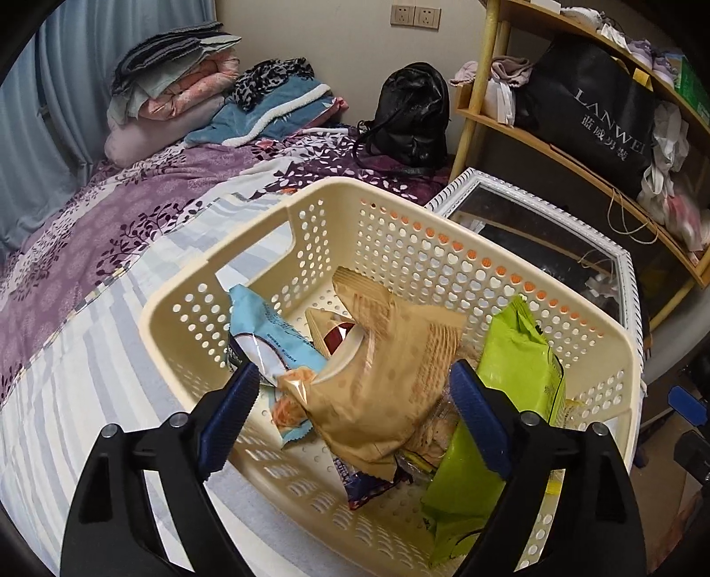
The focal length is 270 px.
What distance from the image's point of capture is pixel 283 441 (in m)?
0.170

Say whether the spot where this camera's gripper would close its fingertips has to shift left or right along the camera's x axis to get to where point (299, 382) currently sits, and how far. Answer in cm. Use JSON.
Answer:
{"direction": "left", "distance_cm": 2.9}

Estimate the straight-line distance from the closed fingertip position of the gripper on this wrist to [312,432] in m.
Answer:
0.091

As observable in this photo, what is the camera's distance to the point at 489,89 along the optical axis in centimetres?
40.2

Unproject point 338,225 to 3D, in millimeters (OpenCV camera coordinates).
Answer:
(-12, -58, 239)

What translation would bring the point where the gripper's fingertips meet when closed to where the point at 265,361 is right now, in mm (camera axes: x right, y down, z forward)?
(-51, 7, 23)

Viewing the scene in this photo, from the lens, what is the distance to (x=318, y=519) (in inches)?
2.89

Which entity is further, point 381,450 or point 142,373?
point 142,373

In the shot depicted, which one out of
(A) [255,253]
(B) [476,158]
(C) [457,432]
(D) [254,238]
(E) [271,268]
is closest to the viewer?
(C) [457,432]

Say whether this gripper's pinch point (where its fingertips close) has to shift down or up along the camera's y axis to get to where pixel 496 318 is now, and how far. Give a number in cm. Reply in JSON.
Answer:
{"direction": "up", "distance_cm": 1.9}

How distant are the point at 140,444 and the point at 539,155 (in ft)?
3.143

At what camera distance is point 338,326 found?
0.175 metres

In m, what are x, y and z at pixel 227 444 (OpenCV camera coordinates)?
(-0.040, 0.049, 0.071)

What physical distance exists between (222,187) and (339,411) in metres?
0.640

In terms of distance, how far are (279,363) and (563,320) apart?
0.196m

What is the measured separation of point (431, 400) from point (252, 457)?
0.087 m

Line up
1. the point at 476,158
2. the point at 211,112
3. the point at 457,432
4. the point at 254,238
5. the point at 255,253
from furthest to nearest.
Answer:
the point at 211,112
the point at 476,158
the point at 255,253
the point at 254,238
the point at 457,432

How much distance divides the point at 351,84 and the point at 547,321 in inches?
41.68

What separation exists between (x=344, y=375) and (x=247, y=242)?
11.1cm

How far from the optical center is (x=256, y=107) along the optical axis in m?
0.801

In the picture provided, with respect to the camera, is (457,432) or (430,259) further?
(430,259)

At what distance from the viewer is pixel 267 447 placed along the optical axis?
13.5cm

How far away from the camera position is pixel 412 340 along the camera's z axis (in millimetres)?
131

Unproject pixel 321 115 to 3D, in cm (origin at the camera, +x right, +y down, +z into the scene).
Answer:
(-11.4, -65.9, 87.0)

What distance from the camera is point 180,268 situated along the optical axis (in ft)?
1.057

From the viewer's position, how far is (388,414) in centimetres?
11.6
